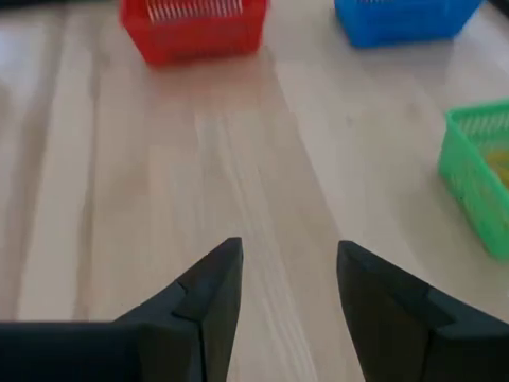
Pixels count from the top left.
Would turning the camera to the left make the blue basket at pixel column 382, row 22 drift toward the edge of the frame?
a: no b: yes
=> b
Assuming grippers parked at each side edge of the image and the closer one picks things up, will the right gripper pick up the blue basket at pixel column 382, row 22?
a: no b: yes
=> b
